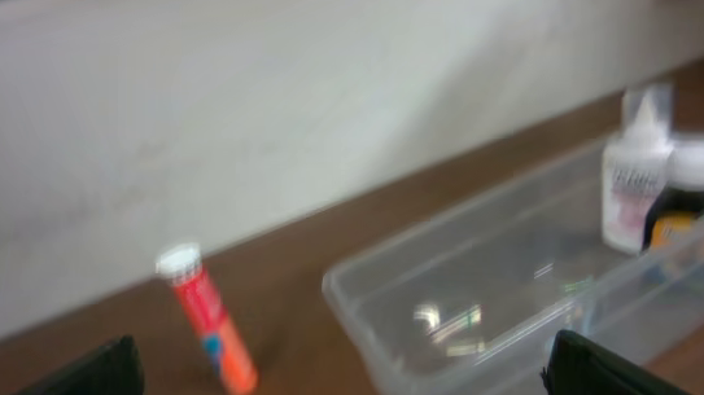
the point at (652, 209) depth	320 millimeters.
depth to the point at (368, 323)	333 millimeters.
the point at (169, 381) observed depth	388 millimeters.
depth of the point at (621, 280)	238 millimeters.
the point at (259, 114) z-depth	582 millimeters.
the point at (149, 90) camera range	527 millimeters.
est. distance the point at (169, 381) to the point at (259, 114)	350 millimeters.
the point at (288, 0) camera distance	549 millimeters.
